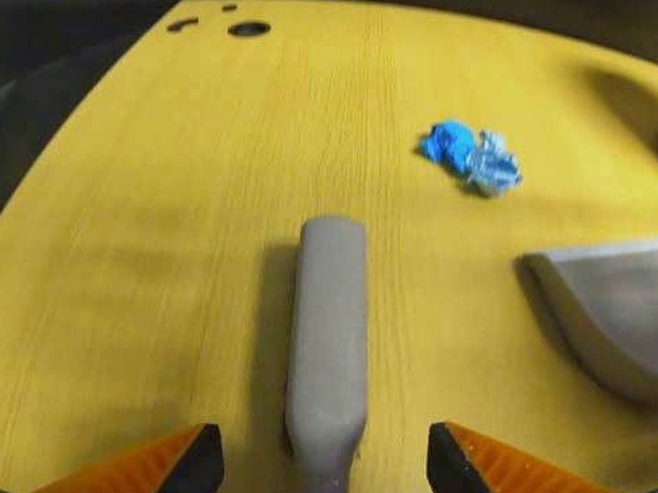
At what distance from the camera does the surface at (427,215) appear?
1) 50.2 centimeters
2) 30.4 centimeters
3) 18.4 centimeters
4) 11.2 centimeters
2)
Is the separation between the surface at (169,409) and the camera under 40 centimeters?
1) No
2) Yes
2)
I want to know how far the surface at (505,4) is from the camera.
1) 100.8 centimeters
2) 50.6 centimeters
2)
Can you tell how far the surface at (465,211) is from the camera?
1) 31.0 centimeters
2) 58.6 centimeters
1)
